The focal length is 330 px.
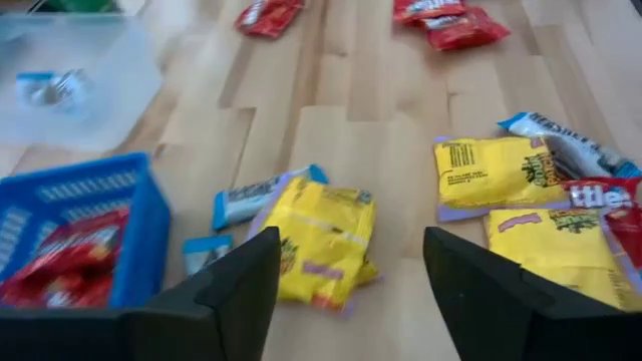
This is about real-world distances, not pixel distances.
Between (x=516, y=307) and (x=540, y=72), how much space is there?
300mm

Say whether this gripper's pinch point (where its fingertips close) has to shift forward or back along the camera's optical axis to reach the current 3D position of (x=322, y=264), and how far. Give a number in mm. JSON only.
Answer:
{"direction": "forward", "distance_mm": 85}

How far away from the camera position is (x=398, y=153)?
261 millimetres

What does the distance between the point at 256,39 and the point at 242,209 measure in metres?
0.229

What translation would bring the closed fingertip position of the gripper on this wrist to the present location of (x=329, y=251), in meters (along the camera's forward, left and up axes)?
(0.089, 0.007, -0.022)

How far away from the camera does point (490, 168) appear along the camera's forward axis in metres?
0.216

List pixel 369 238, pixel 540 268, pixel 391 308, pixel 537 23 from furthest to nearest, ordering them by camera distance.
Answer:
pixel 537 23 → pixel 369 238 → pixel 391 308 → pixel 540 268

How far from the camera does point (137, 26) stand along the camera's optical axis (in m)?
0.304

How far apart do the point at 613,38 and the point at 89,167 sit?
453mm

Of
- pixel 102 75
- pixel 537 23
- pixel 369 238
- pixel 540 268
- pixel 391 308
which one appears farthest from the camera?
pixel 537 23

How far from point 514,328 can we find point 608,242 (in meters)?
0.160

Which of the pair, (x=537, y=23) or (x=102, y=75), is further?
(x=537, y=23)

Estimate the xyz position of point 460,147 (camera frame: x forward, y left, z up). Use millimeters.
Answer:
(237, -100, 26)

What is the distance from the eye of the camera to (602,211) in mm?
192

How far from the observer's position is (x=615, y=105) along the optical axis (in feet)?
0.843

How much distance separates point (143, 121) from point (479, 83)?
323 mm

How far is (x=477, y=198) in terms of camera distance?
0.216 meters

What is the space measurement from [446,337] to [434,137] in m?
0.150

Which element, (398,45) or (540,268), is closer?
(540,268)

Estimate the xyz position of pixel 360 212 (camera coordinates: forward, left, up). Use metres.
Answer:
(0.215, -0.024, -0.019)

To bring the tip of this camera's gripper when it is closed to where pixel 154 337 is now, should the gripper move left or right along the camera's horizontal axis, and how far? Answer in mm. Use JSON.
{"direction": "left", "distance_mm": 31}

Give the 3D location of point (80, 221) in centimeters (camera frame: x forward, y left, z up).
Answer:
(24.7, 18.7, -2.9)

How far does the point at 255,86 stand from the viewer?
32.9cm

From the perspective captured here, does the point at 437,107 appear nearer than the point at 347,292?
No

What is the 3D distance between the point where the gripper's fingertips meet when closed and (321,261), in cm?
9.1

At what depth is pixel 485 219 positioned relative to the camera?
0.219m

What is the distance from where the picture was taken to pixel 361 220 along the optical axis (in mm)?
212
